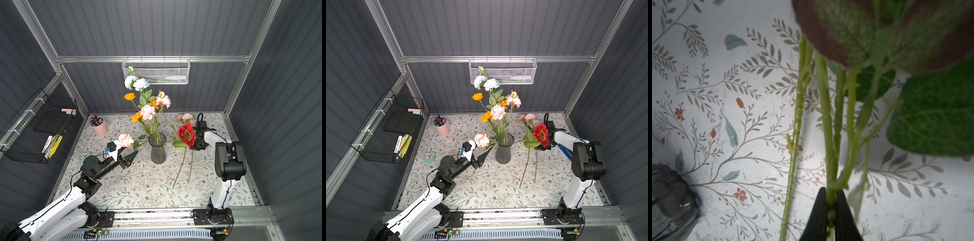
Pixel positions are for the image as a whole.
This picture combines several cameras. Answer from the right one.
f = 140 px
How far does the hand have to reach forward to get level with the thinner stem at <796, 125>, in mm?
Approximately 37 millimetres.
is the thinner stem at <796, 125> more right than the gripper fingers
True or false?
False.
